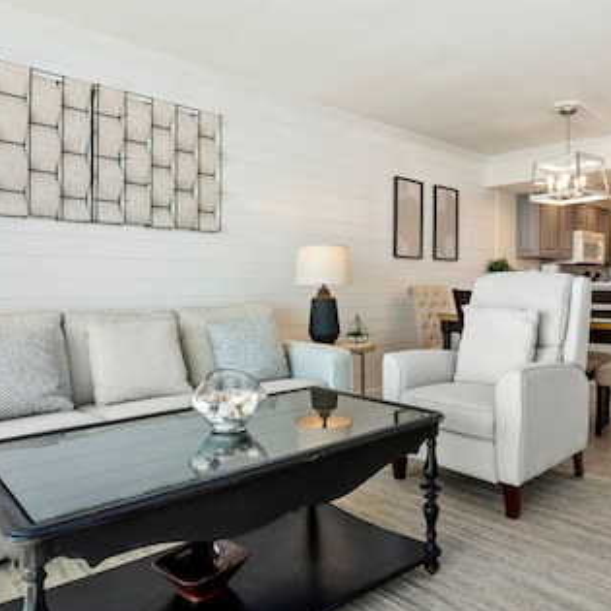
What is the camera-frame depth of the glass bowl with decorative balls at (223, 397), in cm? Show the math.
Opposite edges: (191, 395), (265, 395)
Actual size parallel to the image plane ≈ 24.6 cm
Size in the image = 265 - 191 = 74 px
Focal length ≈ 570 px
Depth = focal length * actual size / size in the image = 570 * 24.6 / 74 = 189.5 cm
